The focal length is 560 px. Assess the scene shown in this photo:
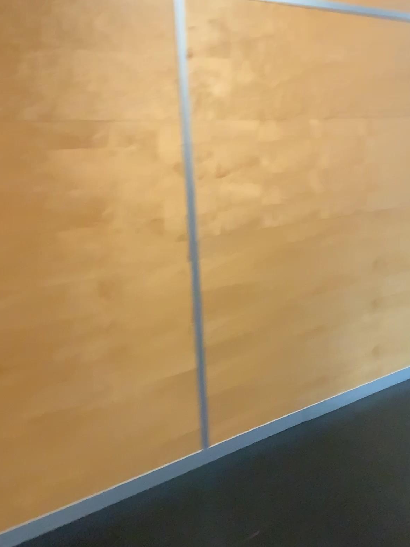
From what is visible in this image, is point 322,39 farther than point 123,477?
Yes

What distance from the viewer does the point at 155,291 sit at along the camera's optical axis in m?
2.36

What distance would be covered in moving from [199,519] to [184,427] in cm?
43

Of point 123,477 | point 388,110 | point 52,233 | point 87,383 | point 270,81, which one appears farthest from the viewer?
point 388,110

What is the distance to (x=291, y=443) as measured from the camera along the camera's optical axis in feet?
9.22

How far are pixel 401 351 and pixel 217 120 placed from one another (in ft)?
6.41

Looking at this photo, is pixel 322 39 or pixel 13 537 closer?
pixel 13 537

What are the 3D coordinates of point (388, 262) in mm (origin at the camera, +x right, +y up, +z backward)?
(1082, 66, -3286)

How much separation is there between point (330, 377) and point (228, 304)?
2.93 feet

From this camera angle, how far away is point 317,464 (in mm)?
2595

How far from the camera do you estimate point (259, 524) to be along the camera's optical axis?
7.12 ft

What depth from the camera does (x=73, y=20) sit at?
2000 millimetres

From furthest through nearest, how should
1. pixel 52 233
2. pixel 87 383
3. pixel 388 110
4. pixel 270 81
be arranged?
pixel 388 110, pixel 270 81, pixel 87 383, pixel 52 233

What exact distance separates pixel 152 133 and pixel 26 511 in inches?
61.1

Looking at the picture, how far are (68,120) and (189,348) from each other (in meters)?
1.10

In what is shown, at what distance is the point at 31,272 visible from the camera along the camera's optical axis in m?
2.03

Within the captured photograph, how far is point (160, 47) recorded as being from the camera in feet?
7.29

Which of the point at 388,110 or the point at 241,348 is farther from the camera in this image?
the point at 388,110

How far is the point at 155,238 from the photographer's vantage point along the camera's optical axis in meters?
2.33

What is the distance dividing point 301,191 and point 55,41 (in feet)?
4.46

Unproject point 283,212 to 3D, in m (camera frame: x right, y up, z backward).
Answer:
(0.38, 0.30, -2.73)

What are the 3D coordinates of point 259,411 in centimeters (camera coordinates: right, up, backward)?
(28, -70, -282)

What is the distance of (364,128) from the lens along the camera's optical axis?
301 centimetres
